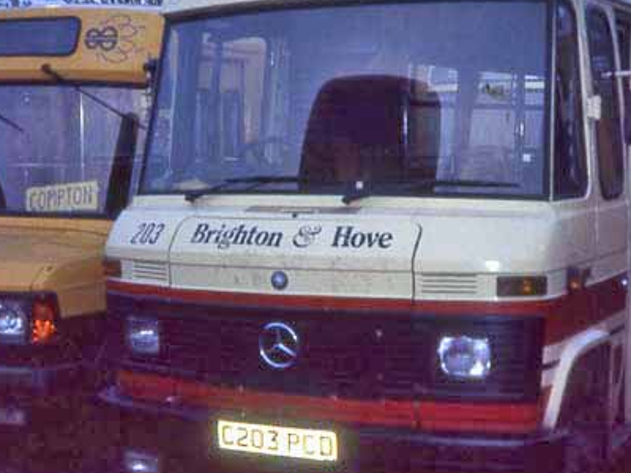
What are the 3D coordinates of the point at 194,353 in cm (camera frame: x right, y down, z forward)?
(-56, 55, 539)

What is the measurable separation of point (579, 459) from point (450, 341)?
1.08 meters

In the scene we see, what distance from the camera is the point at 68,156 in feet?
25.8

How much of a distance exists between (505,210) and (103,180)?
359 cm

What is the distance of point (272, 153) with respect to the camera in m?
5.68

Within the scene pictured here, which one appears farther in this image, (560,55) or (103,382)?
(103,382)

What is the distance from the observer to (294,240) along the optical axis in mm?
5085

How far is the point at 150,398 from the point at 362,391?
45.0 inches

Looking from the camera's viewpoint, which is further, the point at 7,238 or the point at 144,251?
the point at 7,238

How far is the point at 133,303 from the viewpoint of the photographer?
5585 mm

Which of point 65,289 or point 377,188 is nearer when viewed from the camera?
point 377,188

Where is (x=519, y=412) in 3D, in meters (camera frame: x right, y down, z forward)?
(0.85, 0.73, 4.79)

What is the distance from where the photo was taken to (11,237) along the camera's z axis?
297 inches

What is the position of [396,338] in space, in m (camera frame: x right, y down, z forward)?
(0.35, 0.43, 4.91)

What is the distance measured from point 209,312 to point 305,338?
0.49m

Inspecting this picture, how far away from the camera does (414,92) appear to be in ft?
17.9

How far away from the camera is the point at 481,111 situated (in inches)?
207

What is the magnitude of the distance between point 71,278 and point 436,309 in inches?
112

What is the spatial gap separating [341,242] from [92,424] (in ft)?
12.6

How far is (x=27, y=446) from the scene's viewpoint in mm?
7796

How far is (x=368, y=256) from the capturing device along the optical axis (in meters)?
4.91
